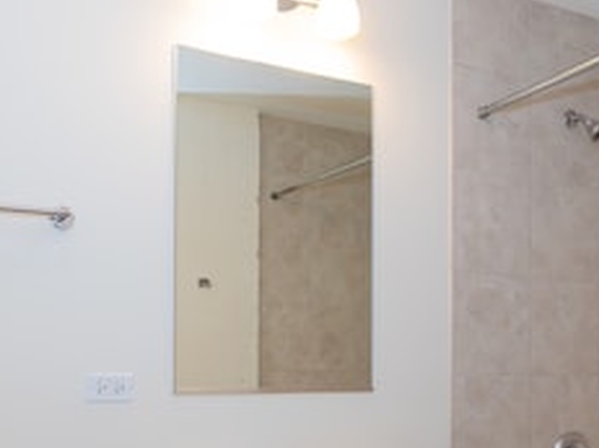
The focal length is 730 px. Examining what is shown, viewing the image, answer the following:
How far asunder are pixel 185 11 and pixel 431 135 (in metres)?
0.90

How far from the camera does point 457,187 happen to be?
2.56 metres

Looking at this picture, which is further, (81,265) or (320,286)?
(320,286)

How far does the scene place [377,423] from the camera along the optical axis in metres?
2.28

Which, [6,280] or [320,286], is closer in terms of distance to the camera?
[6,280]

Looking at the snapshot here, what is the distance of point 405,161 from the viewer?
2.48m

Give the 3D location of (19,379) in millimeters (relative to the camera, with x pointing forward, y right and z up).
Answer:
(1804, -710, -402)

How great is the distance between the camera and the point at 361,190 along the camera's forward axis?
7.86 feet

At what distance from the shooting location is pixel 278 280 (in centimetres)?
222

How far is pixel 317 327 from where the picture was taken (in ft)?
7.39

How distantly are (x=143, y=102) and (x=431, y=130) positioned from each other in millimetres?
989

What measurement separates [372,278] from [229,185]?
56cm

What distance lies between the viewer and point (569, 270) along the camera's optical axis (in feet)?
9.01

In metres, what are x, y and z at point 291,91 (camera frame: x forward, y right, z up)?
(2.34, -0.02, 0.39)

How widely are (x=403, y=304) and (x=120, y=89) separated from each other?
109cm

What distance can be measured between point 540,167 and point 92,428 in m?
1.85

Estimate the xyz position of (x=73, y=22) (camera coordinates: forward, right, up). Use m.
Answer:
(2.05, -0.60, 0.51)

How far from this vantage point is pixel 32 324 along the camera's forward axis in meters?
1.84

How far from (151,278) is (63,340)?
0.29 m

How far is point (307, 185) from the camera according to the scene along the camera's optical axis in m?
2.32
